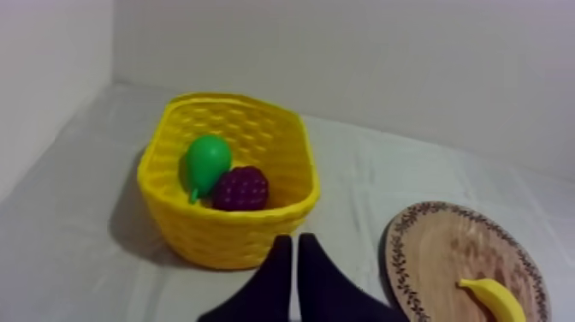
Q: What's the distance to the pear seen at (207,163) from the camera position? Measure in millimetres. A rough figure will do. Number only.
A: 413
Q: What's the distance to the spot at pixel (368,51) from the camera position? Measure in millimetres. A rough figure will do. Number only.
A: 629
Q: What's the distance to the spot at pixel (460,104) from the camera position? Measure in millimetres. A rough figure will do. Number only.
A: 683
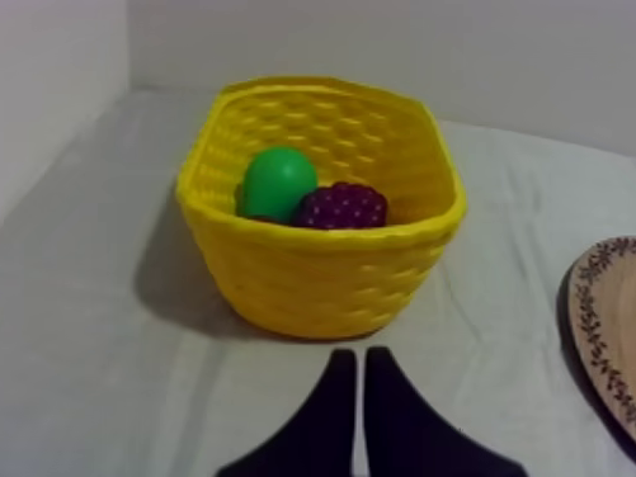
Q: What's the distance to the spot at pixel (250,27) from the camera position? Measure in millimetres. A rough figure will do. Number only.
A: 621
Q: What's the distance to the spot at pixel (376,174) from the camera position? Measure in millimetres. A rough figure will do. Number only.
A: 469
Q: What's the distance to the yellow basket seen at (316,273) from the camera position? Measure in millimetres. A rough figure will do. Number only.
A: 287
